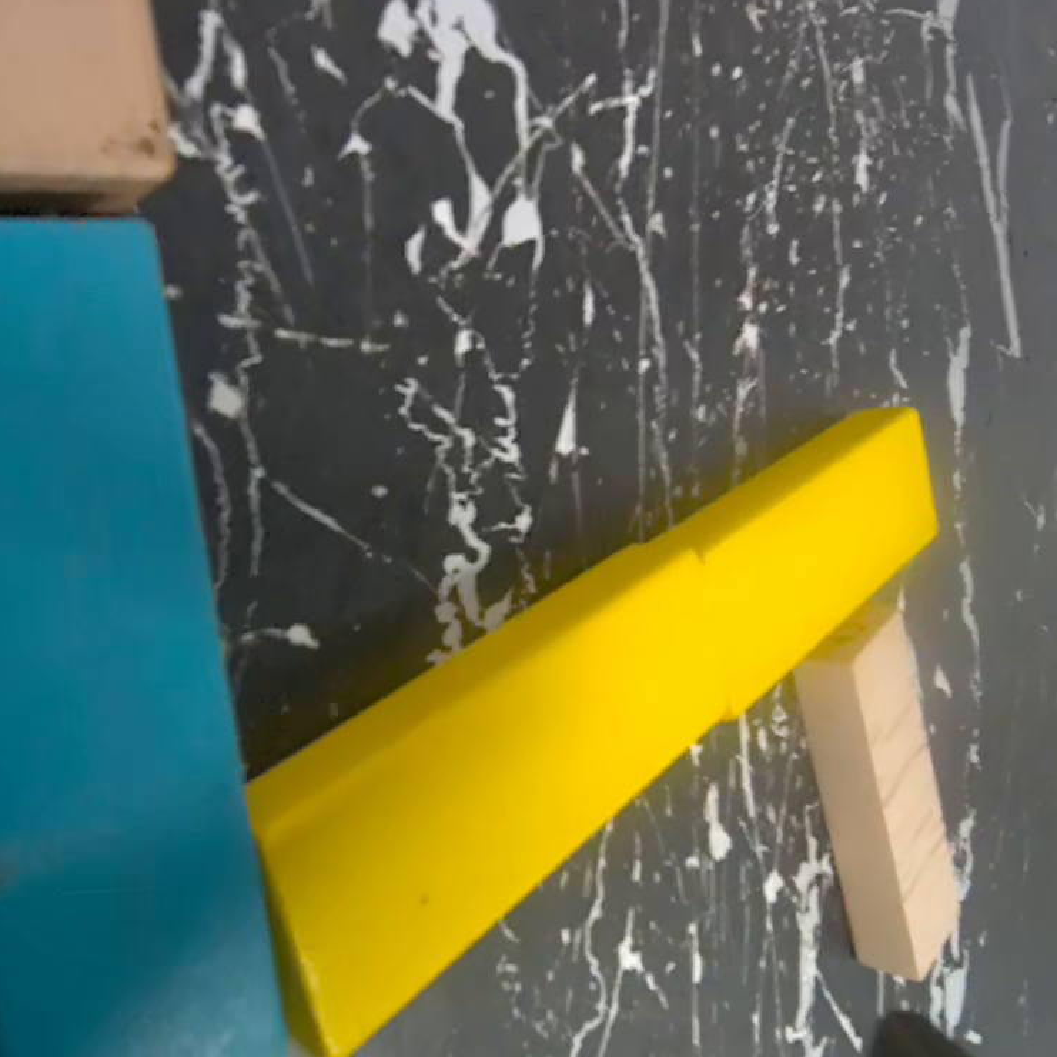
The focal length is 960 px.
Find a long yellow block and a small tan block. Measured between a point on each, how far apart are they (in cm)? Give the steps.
Long yellow block: at (444, 802), depth ≈ 12.1 cm
Small tan block: at (862, 695), depth ≈ 19.7 cm
Difference in the image plane ≈ 8.9 cm
Depth difference = 19.7 − 12.1 = 7.6 cm
Distance = √(difference in the image plane² + depth difference²) = √(8.9² + 7.6²) = 11.7 cm
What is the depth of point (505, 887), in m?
0.127
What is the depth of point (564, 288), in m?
0.162
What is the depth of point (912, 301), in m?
0.247
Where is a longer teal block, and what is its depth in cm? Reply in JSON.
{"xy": [6, 338], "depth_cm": 8.9}
